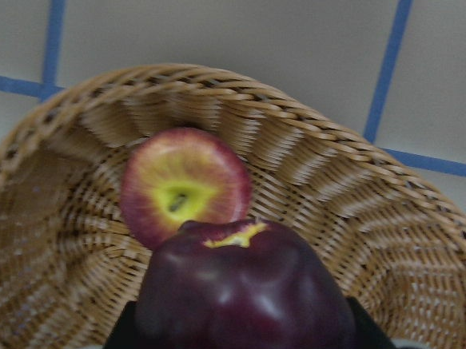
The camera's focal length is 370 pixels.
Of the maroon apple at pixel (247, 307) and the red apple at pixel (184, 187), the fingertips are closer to the maroon apple.
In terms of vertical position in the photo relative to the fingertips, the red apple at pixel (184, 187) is further up.
